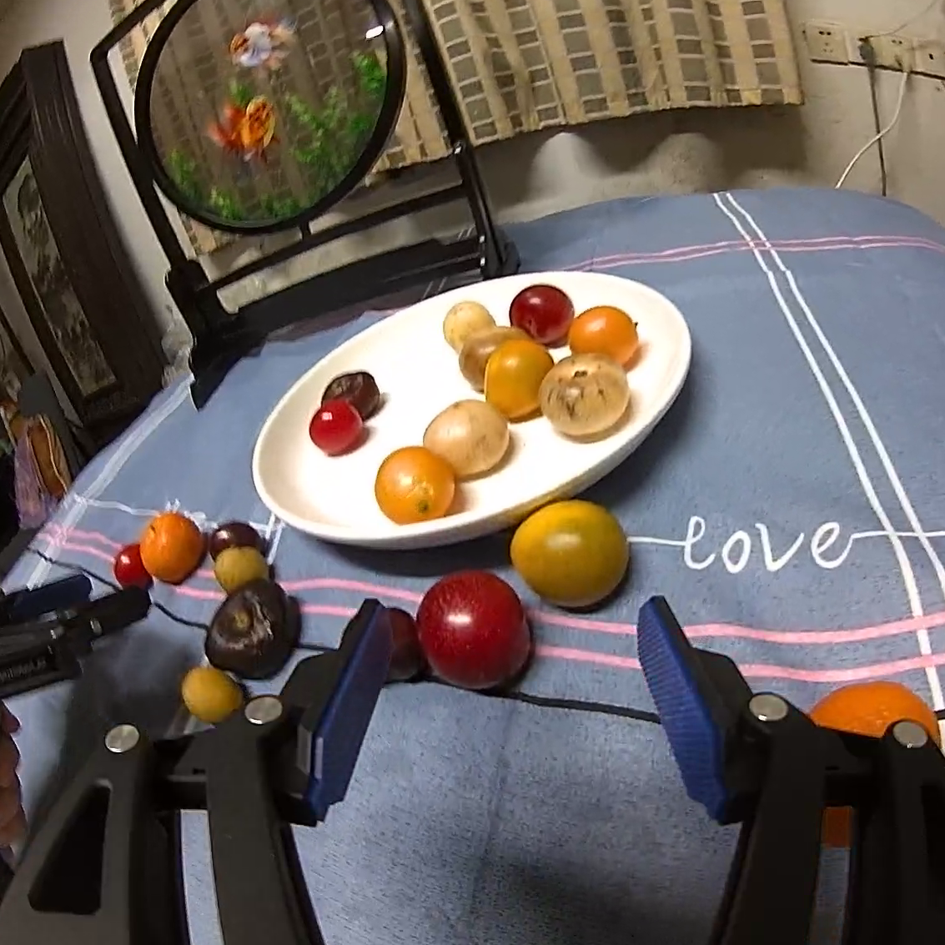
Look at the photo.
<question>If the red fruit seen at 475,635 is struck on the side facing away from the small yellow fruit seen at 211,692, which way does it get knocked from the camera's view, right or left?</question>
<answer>Left.</answer>
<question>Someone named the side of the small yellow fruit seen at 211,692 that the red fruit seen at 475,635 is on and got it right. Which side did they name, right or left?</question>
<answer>Right.</answer>
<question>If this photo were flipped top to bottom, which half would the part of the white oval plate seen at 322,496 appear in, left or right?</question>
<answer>Left.</answer>
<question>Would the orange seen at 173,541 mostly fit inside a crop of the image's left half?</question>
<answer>Yes.</answer>
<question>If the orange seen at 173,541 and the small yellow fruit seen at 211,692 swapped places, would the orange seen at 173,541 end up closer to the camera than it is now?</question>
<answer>Yes.</answer>
